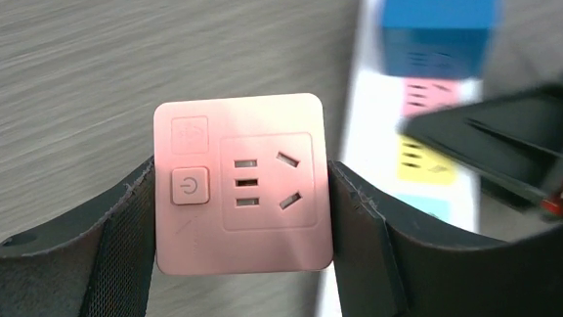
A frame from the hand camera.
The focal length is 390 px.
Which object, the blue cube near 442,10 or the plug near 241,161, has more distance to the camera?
The blue cube.

